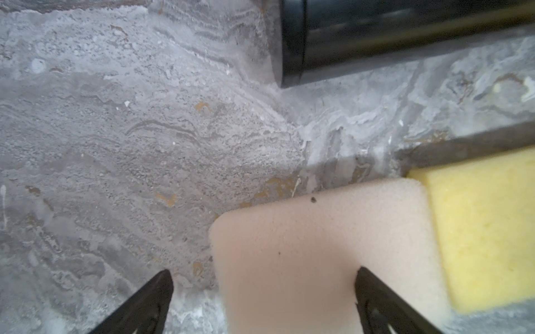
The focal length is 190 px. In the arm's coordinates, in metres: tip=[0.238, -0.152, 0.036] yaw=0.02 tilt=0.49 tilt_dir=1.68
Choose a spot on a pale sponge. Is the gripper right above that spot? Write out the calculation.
Pale sponge: pixel (482, 193)
Going straight down, the gripper lands at: (264, 256)
Gap right in the image ~ 0.109 m
Gap up in the image ~ 0.040 m
Image right, in the arm's axes = (cos(yaw), sin(yaw)) = (cos(0.02), sin(0.02)) = (1.000, 0.020)
Image up, in the arm's axes = (-sin(yaw), cos(yaw)) = (-0.020, 1.000)
Move = gap right * image right + gap up * image up = 0.109 * (1.000, 0.020) + 0.040 * (-0.020, 1.000) = (0.108, 0.042) m
Target = tip + move = (0.238, -0.152) + (0.108, 0.042) = (0.346, -0.110) m
Length of the move = sqrt(0.108**2 + 0.042**2) = 0.116 m
Lined up (within 0.02 m)? 0.116 >= 0.02, so no
